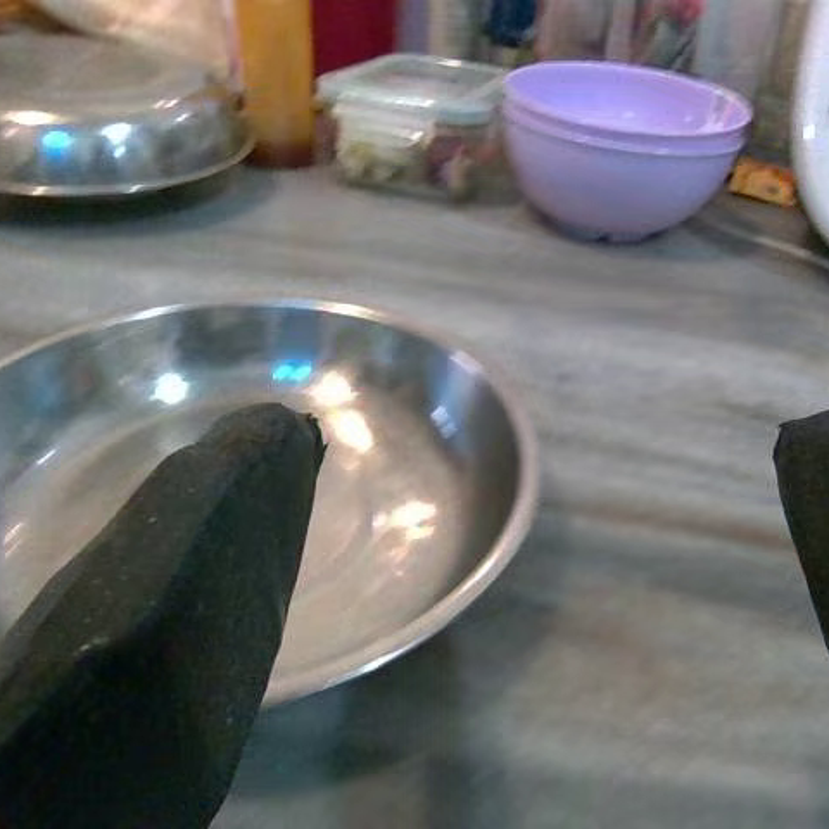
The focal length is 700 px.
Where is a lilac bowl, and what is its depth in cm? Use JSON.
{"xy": [624, 142], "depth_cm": 34.0}
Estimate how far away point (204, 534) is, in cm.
6.5
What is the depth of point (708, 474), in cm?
23.0
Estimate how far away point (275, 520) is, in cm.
8.2
